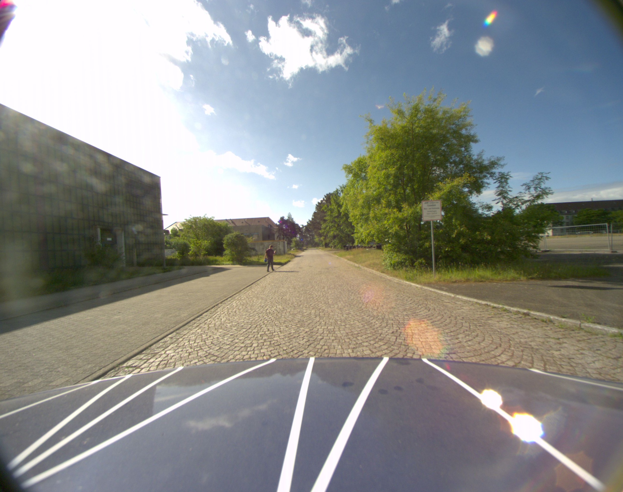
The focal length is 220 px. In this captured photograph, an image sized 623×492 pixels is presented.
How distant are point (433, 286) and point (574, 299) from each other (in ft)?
10.3

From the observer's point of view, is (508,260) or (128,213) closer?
(508,260)

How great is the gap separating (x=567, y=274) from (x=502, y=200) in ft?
11.9

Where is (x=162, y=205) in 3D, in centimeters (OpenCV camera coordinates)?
(-1767, -502, 2567)

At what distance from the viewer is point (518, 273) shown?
7.87m

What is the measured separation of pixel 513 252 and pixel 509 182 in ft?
9.56

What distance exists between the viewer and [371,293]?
751cm

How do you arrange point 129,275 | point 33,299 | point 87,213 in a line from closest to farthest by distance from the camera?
point 33,299 → point 129,275 → point 87,213

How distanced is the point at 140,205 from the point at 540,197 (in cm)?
3040

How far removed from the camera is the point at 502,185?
935cm

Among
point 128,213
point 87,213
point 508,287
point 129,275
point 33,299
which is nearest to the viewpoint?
point 508,287

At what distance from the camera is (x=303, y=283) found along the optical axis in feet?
32.6

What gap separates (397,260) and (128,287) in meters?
12.2

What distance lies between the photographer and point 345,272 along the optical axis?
13.8 meters

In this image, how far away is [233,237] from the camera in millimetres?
20837

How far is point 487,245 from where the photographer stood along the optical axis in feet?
31.3

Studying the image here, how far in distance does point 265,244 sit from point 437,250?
2796 cm

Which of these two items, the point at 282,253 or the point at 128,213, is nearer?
the point at 128,213

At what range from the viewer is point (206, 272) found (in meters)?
15.3

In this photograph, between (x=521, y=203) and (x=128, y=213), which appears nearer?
(x=521, y=203)

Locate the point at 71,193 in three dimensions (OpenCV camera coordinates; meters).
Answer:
(-17.69, -3.99, 16.03)

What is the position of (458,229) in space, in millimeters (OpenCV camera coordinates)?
(6159, -801, 9214)

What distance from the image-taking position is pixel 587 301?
529 cm
